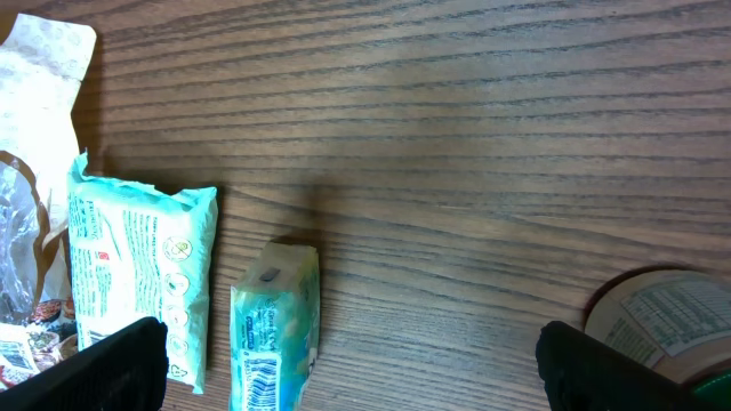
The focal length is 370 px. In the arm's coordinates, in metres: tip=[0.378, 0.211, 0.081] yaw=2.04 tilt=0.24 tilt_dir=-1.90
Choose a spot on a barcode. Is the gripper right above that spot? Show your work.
Barcode: at (259, 361)
Where the gripper would land: (393, 232)
Error right in the image ~ -0.048 m
Error up in the image ~ -0.041 m
Image right, in the arm's axes = (cos(yaw), sin(yaw)) = (cos(2.04), sin(2.04)) = (-0.452, 0.892)
Image up, in the arm's axes = (-sin(yaw), cos(yaw)) = (-0.892, -0.452)
Move = error right * image right + error up * image up = -0.048 * (-0.452, 0.892) + (-0.041) * (-0.892, -0.452) = (0.058, -0.024) m
Target = tip + move = (0.378, 0.211) + (0.058, -0.024) = (0.436, 0.187) m
Length of the move = sqrt(0.058**2 + (-0.024)**2) = 0.063 m
Lined up (within 0.02 m)? 0.063 >= 0.02, so no
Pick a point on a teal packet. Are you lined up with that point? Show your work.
Teal packet: at (141, 230)
Where the gripper would land: (393, 232)
Error right in the image ~ -0.116 m
Error up in the image ~ 0.002 m
Image right, in the arm's axes = (cos(yaw), sin(yaw)) = (cos(2.04), sin(2.04)) = (-0.452, 0.892)
Image up, in the arm's axes = (-sin(yaw), cos(yaw)) = (-0.892, -0.452)
Move = error right * image right + error up * image up = -0.116 * (-0.452, 0.892) + 0.002 * (-0.892, -0.452) = (0.051, -0.104) m
Target = tip + move = (0.378, 0.211) + (0.051, -0.104) = (0.429, 0.107) m
Length of the move = sqrt(0.051**2 + (-0.104)**2) = 0.116 m
Lined up (within 0.02 m)? 0.116 >= 0.02, so no
